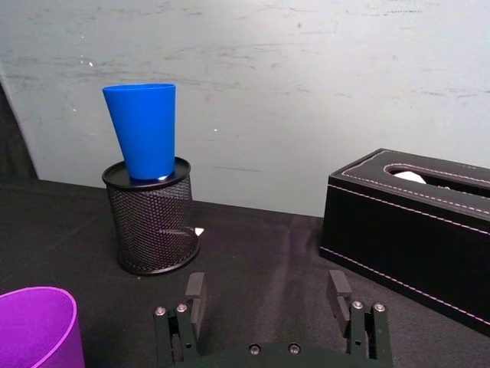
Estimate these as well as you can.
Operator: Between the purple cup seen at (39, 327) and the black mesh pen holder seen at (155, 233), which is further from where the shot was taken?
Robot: The black mesh pen holder
